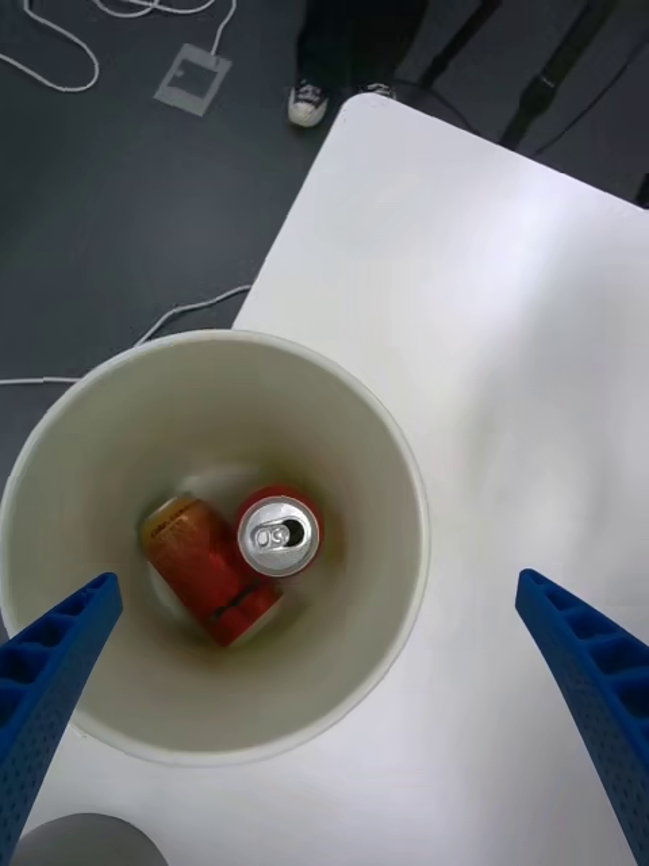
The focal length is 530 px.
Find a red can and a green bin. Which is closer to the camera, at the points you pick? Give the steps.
Red can: pixel (281, 536), depth ≈ 34.7 cm
Green bin: pixel (387, 462), depth ≈ 30.0 cm
Compare the depths: 30.0 < 34.7
Closer to the camera: green bin
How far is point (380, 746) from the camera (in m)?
0.460
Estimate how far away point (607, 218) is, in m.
0.656
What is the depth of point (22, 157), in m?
1.443
